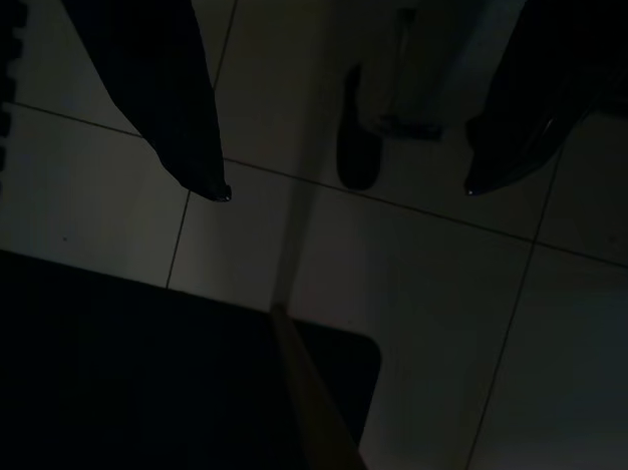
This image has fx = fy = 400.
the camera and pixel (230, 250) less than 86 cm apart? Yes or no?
Yes
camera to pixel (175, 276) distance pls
Roughly 65.6 cm from the viewpoint.
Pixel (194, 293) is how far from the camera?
Pixel (194, 293) sits about 65.8 cm away.
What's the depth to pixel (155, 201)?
63.9 cm from the camera.
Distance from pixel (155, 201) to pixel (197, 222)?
About 7.3 cm, straight-line.
